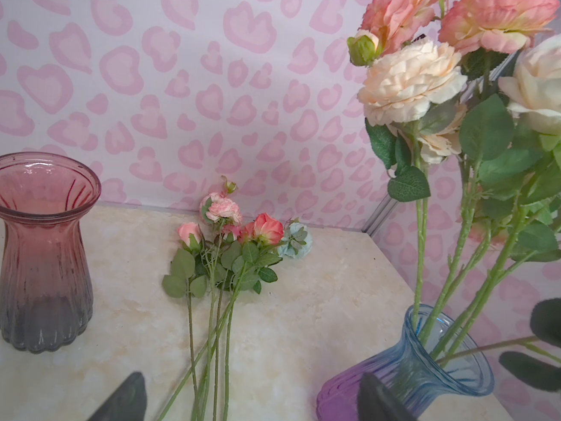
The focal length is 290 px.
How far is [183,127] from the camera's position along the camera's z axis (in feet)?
1.866

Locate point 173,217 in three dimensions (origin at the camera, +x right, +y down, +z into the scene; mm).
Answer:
(-241, 16, 617)

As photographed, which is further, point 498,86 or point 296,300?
point 296,300

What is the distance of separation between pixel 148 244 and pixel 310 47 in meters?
0.476

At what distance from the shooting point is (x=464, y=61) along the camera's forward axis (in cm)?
26.3

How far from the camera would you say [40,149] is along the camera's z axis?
479mm

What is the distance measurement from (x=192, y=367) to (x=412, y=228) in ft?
2.480

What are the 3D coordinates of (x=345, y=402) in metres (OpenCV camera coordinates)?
(0.086, 0.244, 0.393)

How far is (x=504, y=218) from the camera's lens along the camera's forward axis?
34.6cm

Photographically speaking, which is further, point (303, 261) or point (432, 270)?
point (432, 270)

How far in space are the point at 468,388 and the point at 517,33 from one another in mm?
292

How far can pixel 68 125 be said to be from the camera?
0.479 m

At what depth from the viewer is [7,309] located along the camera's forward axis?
0.281 metres

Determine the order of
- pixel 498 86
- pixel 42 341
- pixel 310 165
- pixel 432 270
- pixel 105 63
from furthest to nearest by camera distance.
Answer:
1. pixel 432 270
2. pixel 310 165
3. pixel 105 63
4. pixel 42 341
5. pixel 498 86

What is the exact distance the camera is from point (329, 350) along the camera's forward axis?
53.9cm

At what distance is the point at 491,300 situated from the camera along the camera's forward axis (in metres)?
0.739

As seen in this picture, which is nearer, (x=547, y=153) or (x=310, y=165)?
(x=547, y=153)

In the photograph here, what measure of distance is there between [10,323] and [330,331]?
50.3cm

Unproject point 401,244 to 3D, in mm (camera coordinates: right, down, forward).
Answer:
(367, 102, 941)

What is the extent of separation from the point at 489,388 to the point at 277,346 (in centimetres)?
28.9

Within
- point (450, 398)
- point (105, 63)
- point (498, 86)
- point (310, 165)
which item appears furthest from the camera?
point (310, 165)

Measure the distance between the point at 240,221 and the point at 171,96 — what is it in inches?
10.13

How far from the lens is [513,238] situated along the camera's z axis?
0.954 feet
